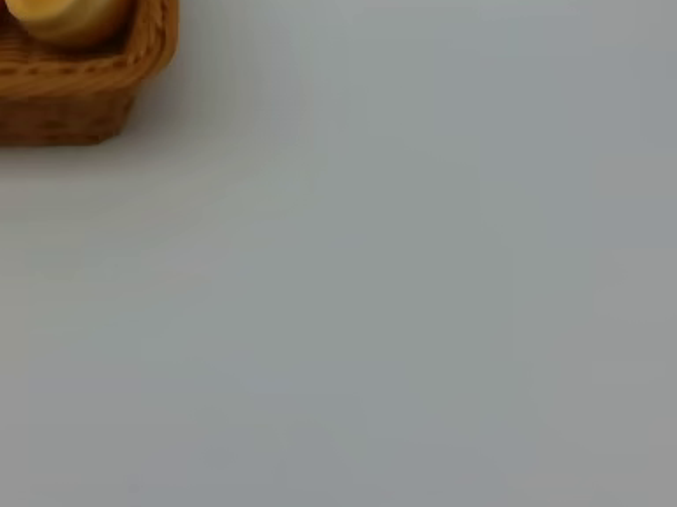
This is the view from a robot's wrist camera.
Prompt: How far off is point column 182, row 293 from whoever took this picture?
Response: About 19.0 in.

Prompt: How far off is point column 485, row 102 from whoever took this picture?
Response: About 23.4 in.

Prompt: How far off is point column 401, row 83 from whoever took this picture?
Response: About 23.6 in.

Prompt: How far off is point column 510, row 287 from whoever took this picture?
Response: About 19.7 in.

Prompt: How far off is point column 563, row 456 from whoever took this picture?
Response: About 17.4 in.

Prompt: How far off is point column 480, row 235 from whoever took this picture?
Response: About 20.6 in.

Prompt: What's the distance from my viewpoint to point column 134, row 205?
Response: About 20.4 in.

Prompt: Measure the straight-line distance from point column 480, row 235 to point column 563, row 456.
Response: About 4.9 in.

